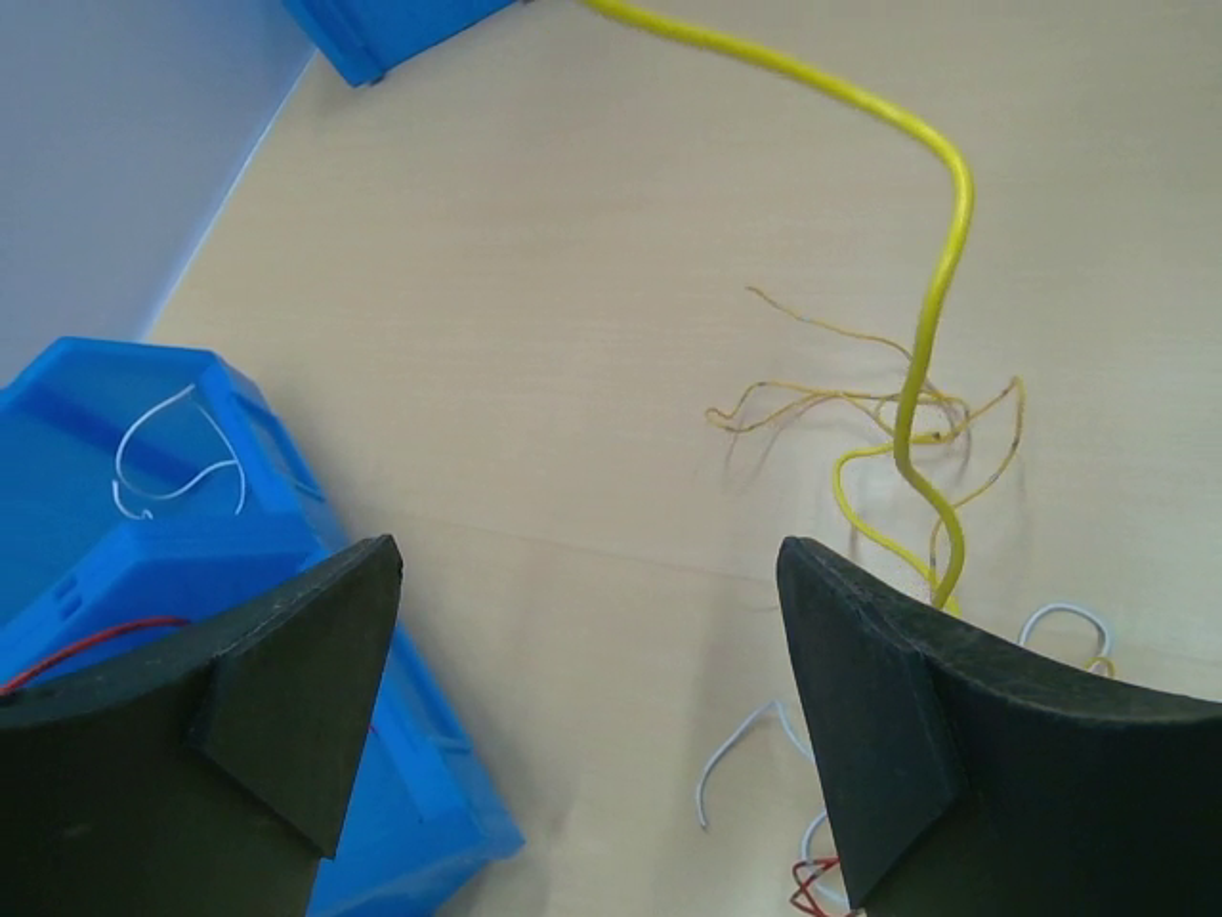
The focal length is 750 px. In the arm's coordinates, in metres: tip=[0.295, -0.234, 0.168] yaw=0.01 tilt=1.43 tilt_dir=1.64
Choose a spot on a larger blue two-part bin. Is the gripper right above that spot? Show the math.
Larger blue two-part bin: pixel (180, 419)
Spot straight below the gripper: (763, 708)
Offset right in the picture ≈ -0.282 m
Offset up in the picture ≈ 0.163 m
Picture right, in the arm's axes = (cos(yaw), sin(yaw)) = (cos(0.01), sin(0.01)) = (1.000, 0.010)
Picture up, in the arm's axes = (-sin(yaw), cos(yaw)) = (-0.010, 1.000)
Move = offset right * picture right + offset up * picture up = -0.282 * (1.000, 0.010) + 0.163 * (-0.010, 1.000) = (-0.284, 0.160) m
Goal = tip + move = (0.295, -0.234) + (-0.284, 0.160) = (0.011, -0.074) m
Length of the move = sqrt((-0.284)^2 + 0.160^2) = 0.326 m
Lined up (within 0.02 m)? 0.326 >= 0.02, so no
